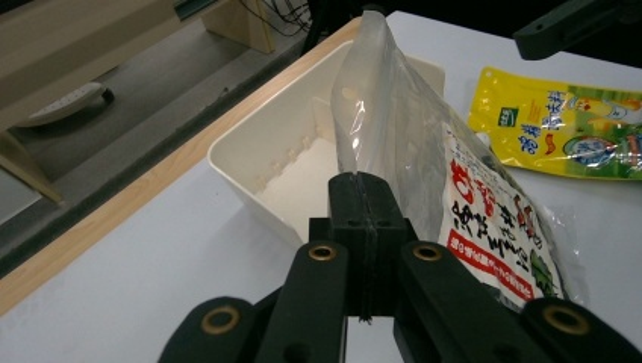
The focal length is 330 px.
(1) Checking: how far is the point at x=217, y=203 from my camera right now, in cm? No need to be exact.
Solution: 38
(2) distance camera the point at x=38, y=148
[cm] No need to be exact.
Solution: 149
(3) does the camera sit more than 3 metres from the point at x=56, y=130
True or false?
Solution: False.
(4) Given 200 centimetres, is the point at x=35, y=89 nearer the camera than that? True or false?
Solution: True.
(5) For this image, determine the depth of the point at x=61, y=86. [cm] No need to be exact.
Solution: 112
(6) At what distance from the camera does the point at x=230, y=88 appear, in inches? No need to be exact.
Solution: 62
